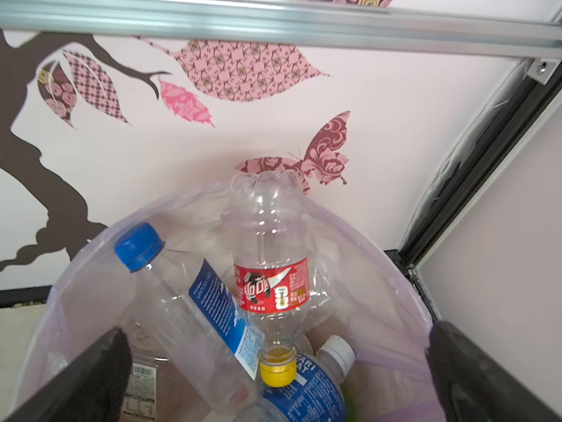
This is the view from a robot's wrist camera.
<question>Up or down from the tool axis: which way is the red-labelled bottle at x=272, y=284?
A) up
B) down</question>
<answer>B) down</answer>
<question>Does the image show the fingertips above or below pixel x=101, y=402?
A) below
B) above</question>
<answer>B) above</answer>
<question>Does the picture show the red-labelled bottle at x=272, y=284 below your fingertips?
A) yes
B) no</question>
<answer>B) no</answer>
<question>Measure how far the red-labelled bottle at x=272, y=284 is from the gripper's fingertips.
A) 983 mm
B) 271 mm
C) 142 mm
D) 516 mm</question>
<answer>C) 142 mm</answer>
